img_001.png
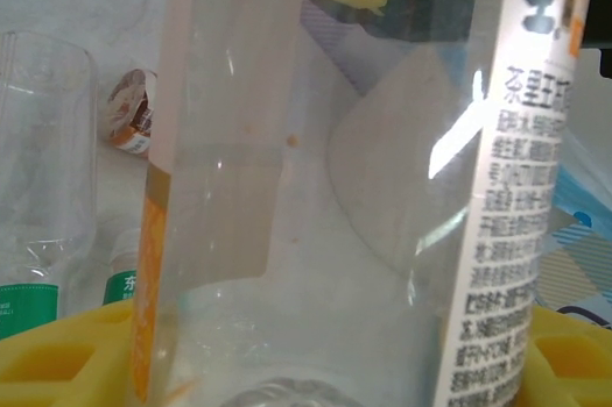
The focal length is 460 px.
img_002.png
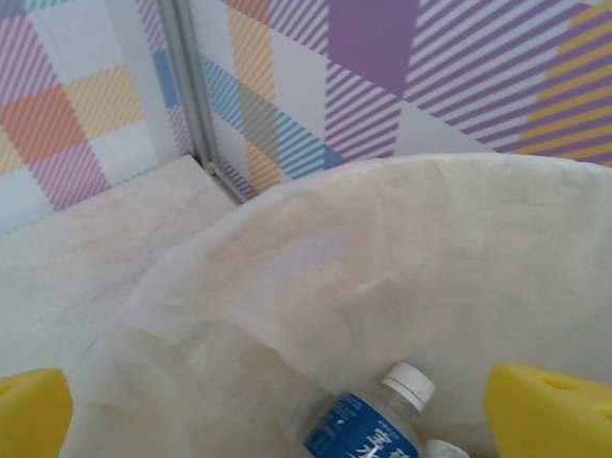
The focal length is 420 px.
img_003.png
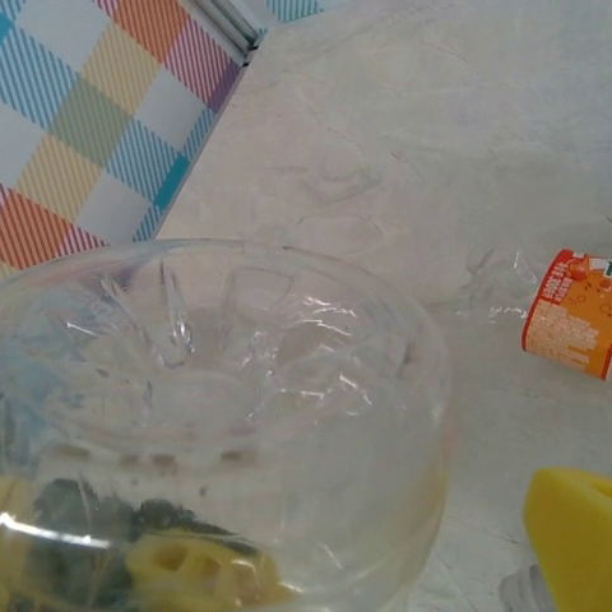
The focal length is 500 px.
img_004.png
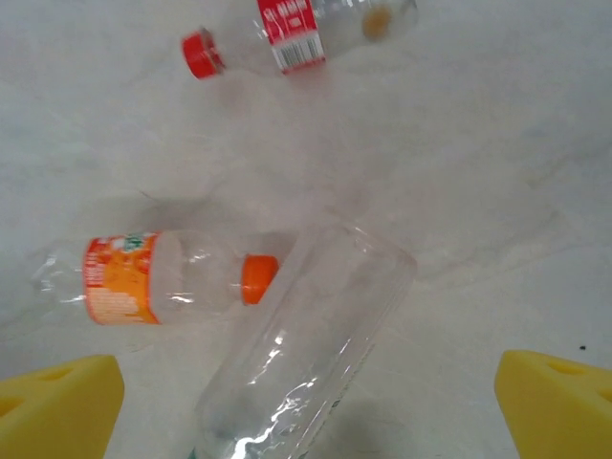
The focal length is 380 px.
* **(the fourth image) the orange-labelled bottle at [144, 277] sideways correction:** 9 cm to the left
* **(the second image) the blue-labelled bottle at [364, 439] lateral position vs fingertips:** 6 cm to the right
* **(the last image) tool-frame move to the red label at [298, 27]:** 0 cm to the left; 8 cm up; 19 cm forward
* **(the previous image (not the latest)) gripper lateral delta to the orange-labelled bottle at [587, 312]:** 15 cm to the right
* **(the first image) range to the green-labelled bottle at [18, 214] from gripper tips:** 18 cm
